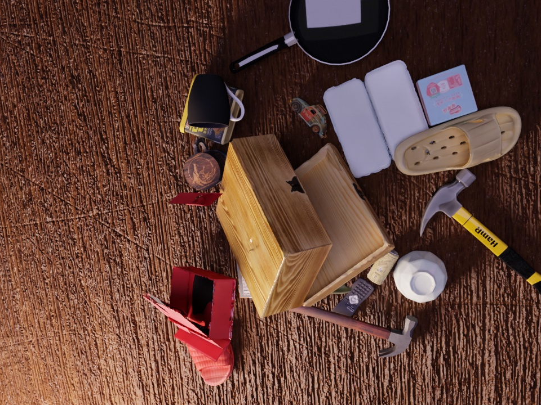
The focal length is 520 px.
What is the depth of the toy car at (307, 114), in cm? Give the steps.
Edges: (291, 99), (326, 136)
Real span ≈ 10.8 cm
Span in the image = √((326 − 291)² + (136 − 99)²) = 51 px
Distance = focal length × real span ÷ span in the image = 520 × 10.8 ÷ 51 = 110.1 cm
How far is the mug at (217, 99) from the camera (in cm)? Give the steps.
Edges: (187, 107), (244, 107)
Real span ≈ 11.7 cm
Span in the image = 244 − 187 = 57 px
Distance = focal length × real span ÷ span in the image = 520 × 11.7 ÷ 57 = 106.7 cm
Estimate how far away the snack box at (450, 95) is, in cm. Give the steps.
Edges: (421, 103), (471, 87)
Real span ≈ 10.5 cm
Span in the image = √((471 − 421)² + (103 − 87)²) = 52 px
Distance = focal length × real span ÷ span in the image = 520 × 10.5 ÷ 52 = 105.0 cm
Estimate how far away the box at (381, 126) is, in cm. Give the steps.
Edges: (351, 79), (386, 168)
Real span ≈ 20.3 cm
Span in the image = √((386 − 351)² + (168 − 79)²) = 96 px
Distance = focal length × real span ÷ span in the image = 520 × 20.3 ÷ 96 = 110.0 cm
